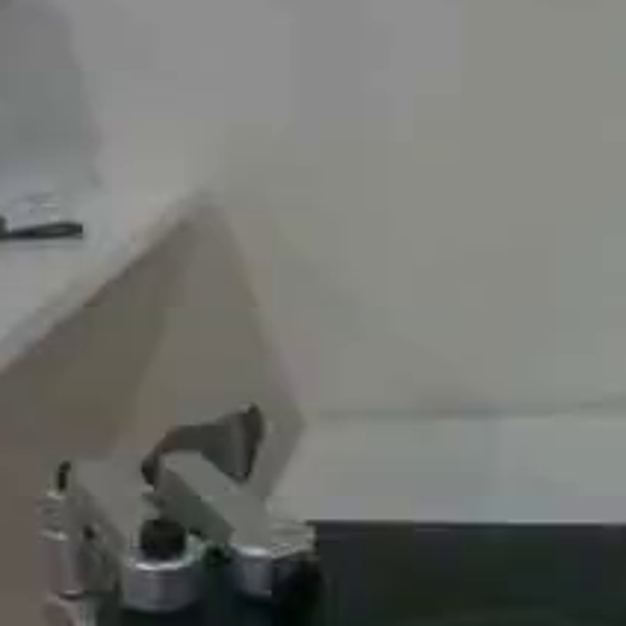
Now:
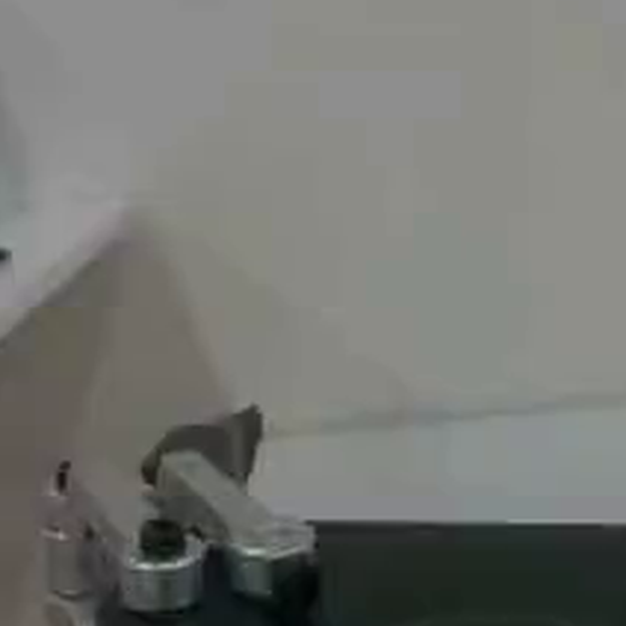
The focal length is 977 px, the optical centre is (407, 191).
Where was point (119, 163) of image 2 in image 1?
[190, 145]
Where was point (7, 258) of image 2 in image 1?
[81, 231]
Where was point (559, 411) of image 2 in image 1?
[610, 412]
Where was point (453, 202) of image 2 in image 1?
[516, 199]
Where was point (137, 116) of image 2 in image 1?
[210, 100]
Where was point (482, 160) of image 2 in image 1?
[547, 160]
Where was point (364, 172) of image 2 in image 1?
[430, 165]
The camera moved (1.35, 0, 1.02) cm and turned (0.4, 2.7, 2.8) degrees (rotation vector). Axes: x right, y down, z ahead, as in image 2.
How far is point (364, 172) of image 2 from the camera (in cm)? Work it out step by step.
In image 1: (430, 165)
Lens distortion: small
Corrected for the turn = (430, 165) rotated by (-0.4, -2.7, -2.8) degrees = (383, 172)
Shift in x = 383 - 364 = 19 px
Pixels from centre = 383 - 407 = -24 px
Depth = (focal length · move right - pixels from centre · move ahead) / shift = (977 · 1.35 - (-24) · 1.02) / 19 = (1318.95 - (-24.48)) / 19 = 1343.43 / 19 = 70.7 cm
